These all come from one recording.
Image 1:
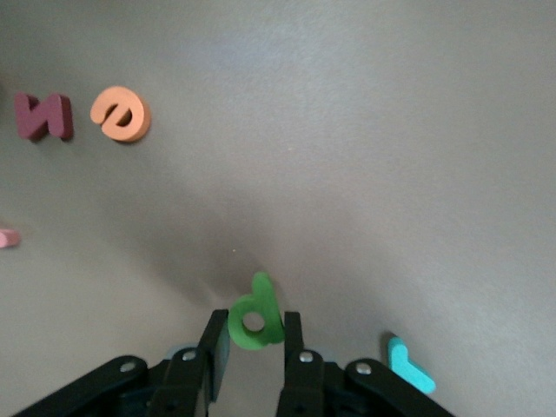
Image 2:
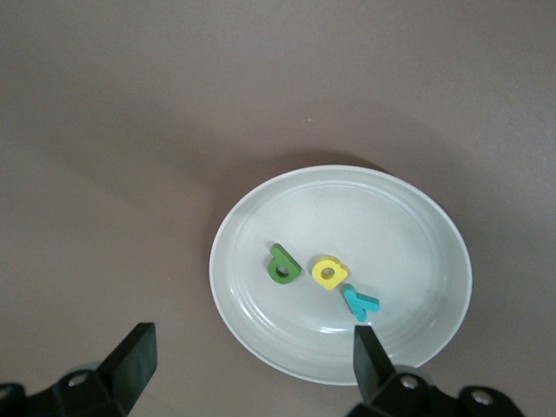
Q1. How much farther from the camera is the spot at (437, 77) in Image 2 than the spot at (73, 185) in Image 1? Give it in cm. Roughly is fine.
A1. 4 centimetres

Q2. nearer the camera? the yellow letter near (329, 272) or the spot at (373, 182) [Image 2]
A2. The spot at (373, 182)

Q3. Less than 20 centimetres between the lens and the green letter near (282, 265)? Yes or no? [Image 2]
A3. No

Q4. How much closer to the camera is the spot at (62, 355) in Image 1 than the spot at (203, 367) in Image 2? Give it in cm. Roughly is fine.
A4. 16 centimetres

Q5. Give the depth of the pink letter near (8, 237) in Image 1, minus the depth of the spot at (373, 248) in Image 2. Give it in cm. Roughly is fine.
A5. -9 centimetres

